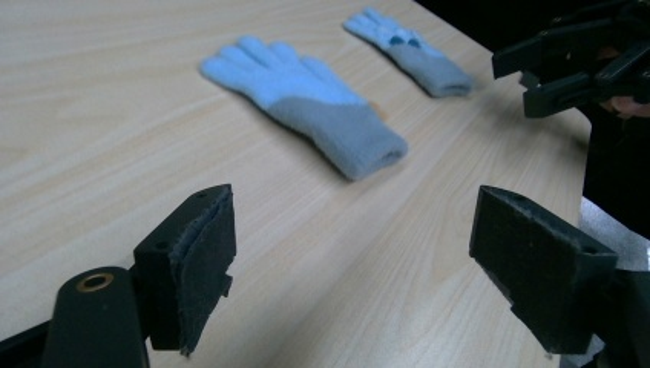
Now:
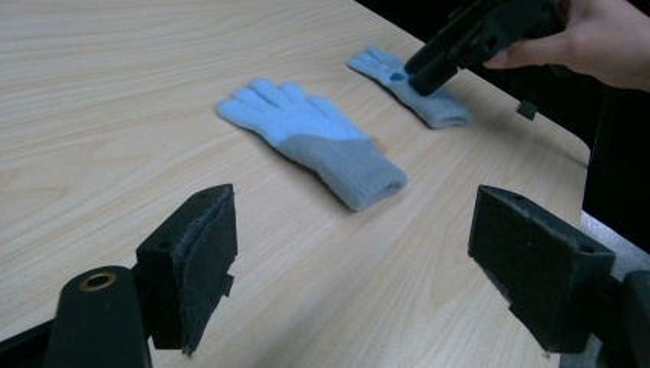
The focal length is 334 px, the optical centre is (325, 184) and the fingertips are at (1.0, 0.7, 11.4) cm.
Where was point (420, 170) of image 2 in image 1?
[421, 139]
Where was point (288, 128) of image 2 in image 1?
[280, 90]
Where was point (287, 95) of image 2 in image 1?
[278, 56]
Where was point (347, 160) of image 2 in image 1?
[344, 126]
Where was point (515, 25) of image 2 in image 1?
out of view
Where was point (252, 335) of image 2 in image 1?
[239, 313]
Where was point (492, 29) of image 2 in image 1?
out of view
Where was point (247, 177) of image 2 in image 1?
[234, 142]
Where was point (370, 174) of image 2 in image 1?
[369, 141]
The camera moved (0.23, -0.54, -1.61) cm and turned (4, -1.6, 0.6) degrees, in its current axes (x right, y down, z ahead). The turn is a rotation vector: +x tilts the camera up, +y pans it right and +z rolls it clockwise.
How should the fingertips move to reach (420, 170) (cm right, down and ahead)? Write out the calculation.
In image 1: (421, 139)
Lens distortion: small
With the camera's turn undone = (421, 139) rotated by (-4, 1.6, -0.6) degrees = (430, 161)
Parallax in x = 430 − 420 = 10 px
Pixels from centre = 430 − 325 = 105 px
Depth = (focal length × move right − pixels from centre × move ahead) ÷ parallax = (334 × 0.23 − 105 × (-1.61)) ÷ 10 = (76.82 − (-169.05)) ÷ 10 = 245.87 ÷ 10 = 24.6 cm
Right of the camera = (x − centre x) × depth ÷ focal length = (420 − 325) × 24.6 ÷ 334 = 7.0 cm
Down from the camera = (y − centre y) × depth ÷ focal length = (170 − 184) × 24.6 ÷ 334 = -1.0 cm
From the fingertips = (right, down, depth) − fingertips = (7.0, -1.0, 24.6) − (1.0, 0.7, 11.4) = (6.0, -1.7, 13.2) cm
Would the fingertips close on that exact spot? no
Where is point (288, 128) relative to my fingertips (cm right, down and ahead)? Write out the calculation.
In image 1: (280, 90)
Lens distortion: small
With the camera's turn undone = (280, 90) rotated by (-4, 1.6, -0.6) degrees = (289, 115)
Parallax in y = 115 − 128 = -13 px
Pixels from centre = 115 − 184 = -69 px
Depth = (focal length × move down − pixels from centre × move ahead) ÷ parallax = (334 × (-0.54) − (-69) × (-1.61)) ÷ (-13) = (-180.36 − 111.09) ÷ (-13) = -291.45 ÷ (-13) = 22.4 cm
Right of the camera = (x − centre x) × depth ÷ focal length = (288 − 325) × 22.4 ÷ 334 = -2.5 cm
Down from the camera = (y − centre y) × depth ÷ focal length = (128 − 184) × 22.4 ÷ 334 = -3.8 cm
From the fingertips = (right, down, depth) − fingertips = (-2.5, -3.8, 22.4) − (1.0, 0.7, 11.4) = (-3.5, -4.5, 11.0) cm
Would the fingertips close on that exact spot? no
